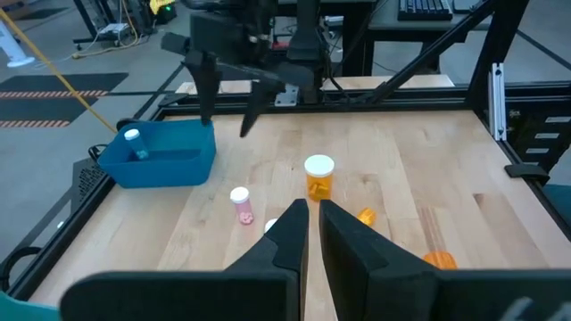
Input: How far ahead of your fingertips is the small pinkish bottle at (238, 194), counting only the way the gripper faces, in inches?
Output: around 10.9 inches
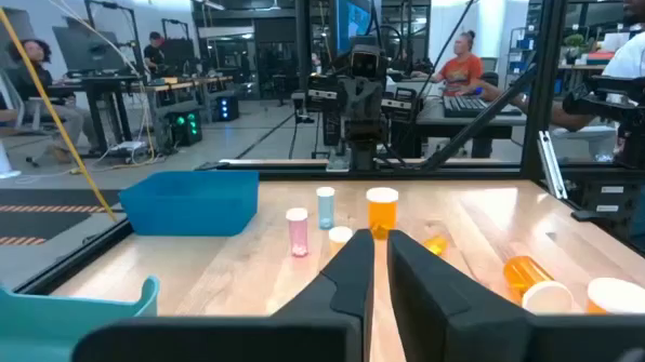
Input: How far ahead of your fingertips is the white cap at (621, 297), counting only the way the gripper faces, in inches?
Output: around 5.1 inches
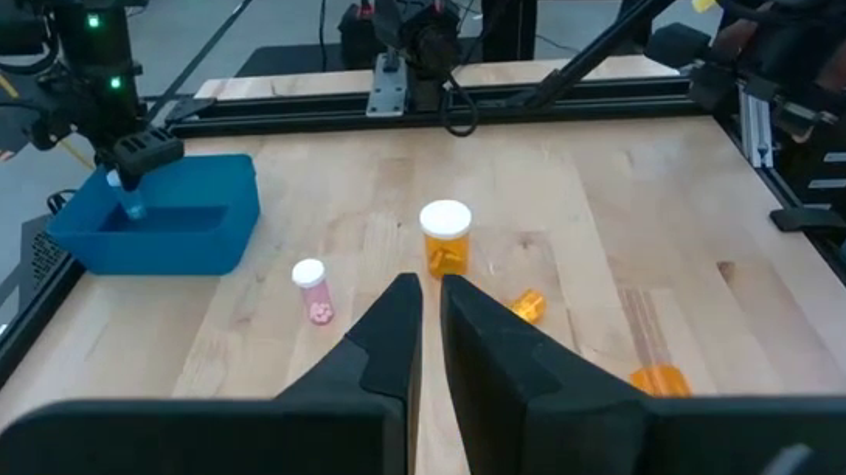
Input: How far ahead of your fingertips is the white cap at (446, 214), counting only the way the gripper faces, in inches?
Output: around 12.6 inches
